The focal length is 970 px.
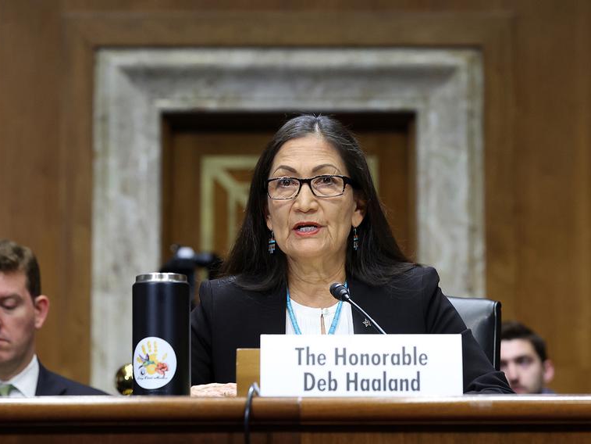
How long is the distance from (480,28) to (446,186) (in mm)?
758

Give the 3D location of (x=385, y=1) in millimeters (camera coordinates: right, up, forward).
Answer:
(424, 1042, 4567)

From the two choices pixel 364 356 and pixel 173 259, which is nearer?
pixel 364 356

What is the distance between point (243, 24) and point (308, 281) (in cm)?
229

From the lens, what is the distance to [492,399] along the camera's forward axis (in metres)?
1.39

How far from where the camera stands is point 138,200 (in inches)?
178

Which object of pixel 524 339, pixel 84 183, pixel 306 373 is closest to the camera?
pixel 306 373

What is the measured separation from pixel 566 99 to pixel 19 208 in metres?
2.60

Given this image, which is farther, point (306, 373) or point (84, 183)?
point (84, 183)

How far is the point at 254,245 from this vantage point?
258cm

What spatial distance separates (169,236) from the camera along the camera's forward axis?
479cm

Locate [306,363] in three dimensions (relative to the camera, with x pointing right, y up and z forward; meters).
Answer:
(0.02, -0.22, 1.54)

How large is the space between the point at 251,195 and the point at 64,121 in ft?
7.11

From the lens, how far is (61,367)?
173 inches

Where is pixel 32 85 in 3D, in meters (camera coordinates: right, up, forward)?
(-1.24, 0.64, 4.53)

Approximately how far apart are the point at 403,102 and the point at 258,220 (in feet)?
7.23

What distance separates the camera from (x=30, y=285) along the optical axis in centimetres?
311

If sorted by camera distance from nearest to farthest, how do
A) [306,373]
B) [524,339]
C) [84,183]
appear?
[306,373]
[524,339]
[84,183]

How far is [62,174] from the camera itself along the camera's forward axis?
14.7 ft

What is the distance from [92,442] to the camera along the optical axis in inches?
55.0

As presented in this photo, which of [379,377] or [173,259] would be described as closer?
[379,377]

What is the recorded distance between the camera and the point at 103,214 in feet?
14.7

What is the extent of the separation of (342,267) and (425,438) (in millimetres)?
1184
